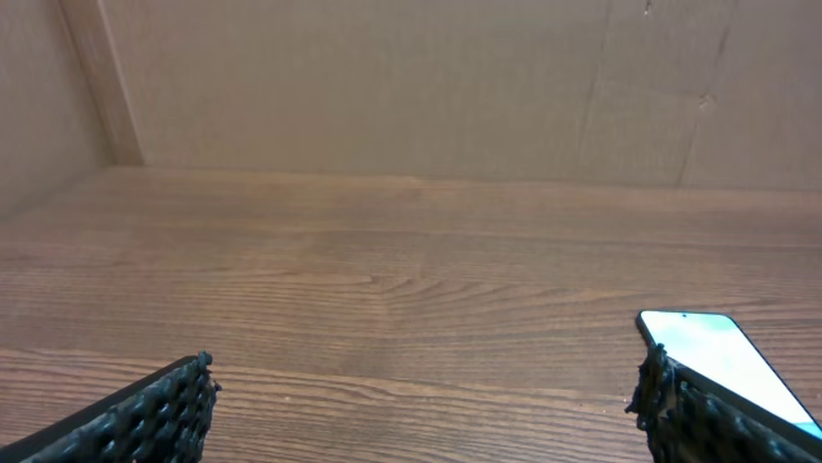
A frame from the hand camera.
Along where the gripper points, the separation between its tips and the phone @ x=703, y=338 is 18.3 centimeters.
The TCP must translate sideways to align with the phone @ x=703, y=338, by 22.7 centimeters to the right.
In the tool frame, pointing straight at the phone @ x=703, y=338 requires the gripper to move down.
